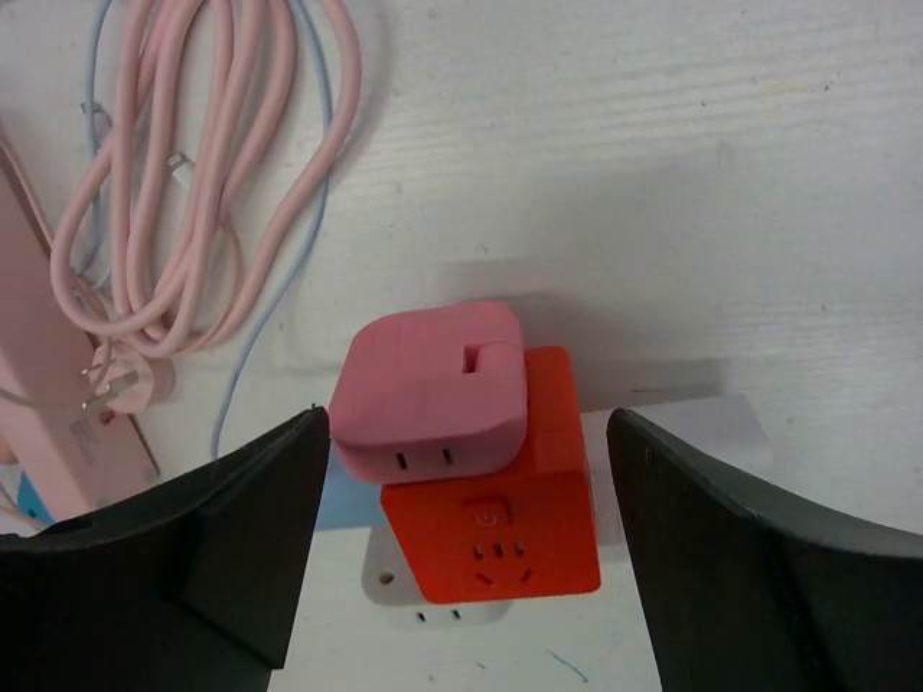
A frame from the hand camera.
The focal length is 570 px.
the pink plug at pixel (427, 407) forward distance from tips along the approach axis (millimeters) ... 6
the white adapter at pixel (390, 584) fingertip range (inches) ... 3.4
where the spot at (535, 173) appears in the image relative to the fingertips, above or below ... above
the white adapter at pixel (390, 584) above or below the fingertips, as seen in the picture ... below
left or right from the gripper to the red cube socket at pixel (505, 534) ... right
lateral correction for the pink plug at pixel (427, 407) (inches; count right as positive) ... -0.4
